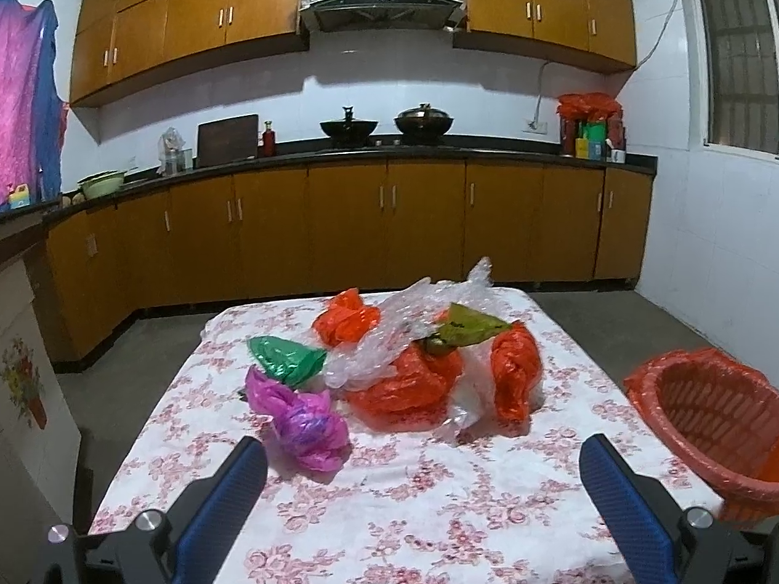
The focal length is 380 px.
### Measured from the camera, is the red-and-white floral cloth at (x=432, y=543) farther or closer than the orange plastic bag at (x=514, y=360)?
closer

### Suppose the fingers open to 9.4 centimeters. Is the orange plastic bag at (x=514, y=360) narrow enough to slip between them? Reply YES or NO.
YES

### Considering only horizontal position, should the orange plastic bag at (x=514, y=360) be moved right or left to be centred in the frame?
left

